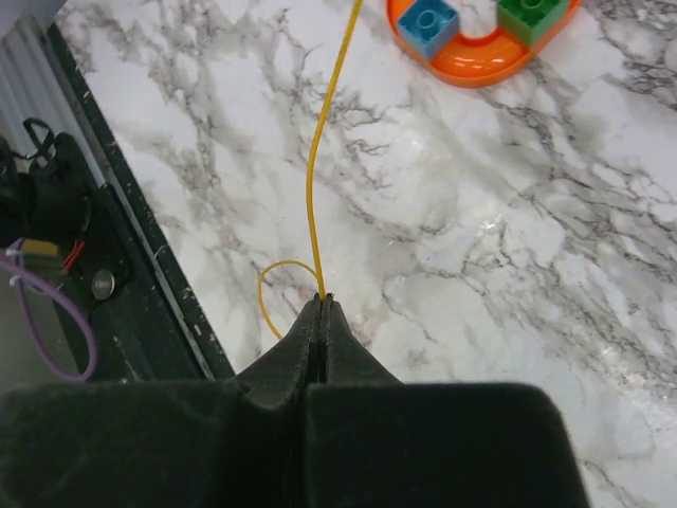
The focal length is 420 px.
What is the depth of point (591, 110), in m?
0.277
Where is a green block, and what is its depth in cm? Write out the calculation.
Pixel: (527, 20)
Opposite edges: (498, 23), (554, 23)
Span in pixels = 554 − 498 = 56 px
Real span ≈ 3.5 cm
Distance = focal length × real span / span in pixels = 420 × 3.5 / 56 = 26.2 cm
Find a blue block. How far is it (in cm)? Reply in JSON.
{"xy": [428, 23], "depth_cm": 29.5}
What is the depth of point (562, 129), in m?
0.283
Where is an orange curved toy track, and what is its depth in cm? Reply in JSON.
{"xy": [471, 62], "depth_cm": 29.8}
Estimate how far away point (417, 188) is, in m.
0.315
